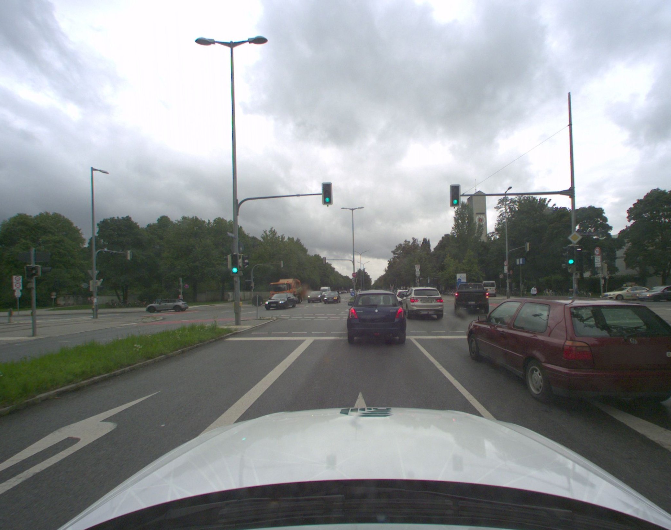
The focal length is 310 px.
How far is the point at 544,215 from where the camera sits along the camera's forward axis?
4550 centimetres

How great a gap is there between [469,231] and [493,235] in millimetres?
10227

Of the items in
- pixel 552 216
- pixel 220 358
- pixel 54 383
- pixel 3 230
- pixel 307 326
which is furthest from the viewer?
pixel 3 230

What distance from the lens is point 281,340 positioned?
9554 millimetres

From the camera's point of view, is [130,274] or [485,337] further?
[130,274]

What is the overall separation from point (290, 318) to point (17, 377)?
12373mm

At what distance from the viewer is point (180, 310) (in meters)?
35.4

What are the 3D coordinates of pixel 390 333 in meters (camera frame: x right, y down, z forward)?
(1.48, 1.79, 8.10)

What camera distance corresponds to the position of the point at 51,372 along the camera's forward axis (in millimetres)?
5334

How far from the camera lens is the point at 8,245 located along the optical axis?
59.3 meters

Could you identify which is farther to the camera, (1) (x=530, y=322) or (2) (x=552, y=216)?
(2) (x=552, y=216)

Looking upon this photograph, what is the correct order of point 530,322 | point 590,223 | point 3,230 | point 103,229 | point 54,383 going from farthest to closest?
point 3,230, point 103,229, point 590,223, point 54,383, point 530,322

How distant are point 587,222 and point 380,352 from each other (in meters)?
45.6

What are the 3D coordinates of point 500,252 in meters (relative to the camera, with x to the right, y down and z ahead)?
(27.82, -2.05, 50.76)

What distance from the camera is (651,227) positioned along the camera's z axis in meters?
39.4

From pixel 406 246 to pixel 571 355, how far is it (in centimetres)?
6714

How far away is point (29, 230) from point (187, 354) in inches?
2760

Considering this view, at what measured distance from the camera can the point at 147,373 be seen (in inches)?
245

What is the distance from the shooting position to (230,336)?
10.8 m

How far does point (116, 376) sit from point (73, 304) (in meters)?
65.1

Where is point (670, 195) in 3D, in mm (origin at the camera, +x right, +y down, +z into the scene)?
(40300, -8295, 35059)

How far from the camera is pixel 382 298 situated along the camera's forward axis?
27.2 ft
